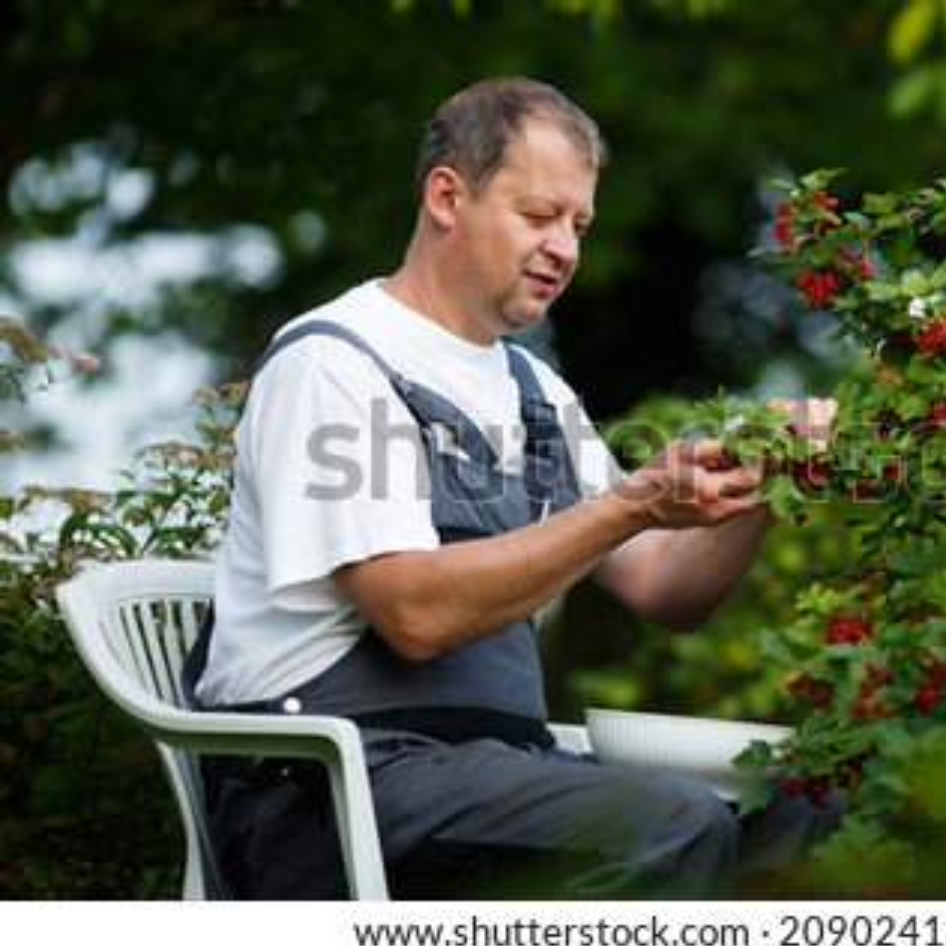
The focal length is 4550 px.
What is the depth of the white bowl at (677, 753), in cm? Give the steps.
Edge pixels: (586, 713), (793, 732)
Physical size ≈ 25.2 cm
Apparent size = √((793 - 586)² + (732 - 713)²) = 208 px
Distance from the camera = focal length × physical size / apparent size = 4550 × 25.2 / 208 = 551.2 cm
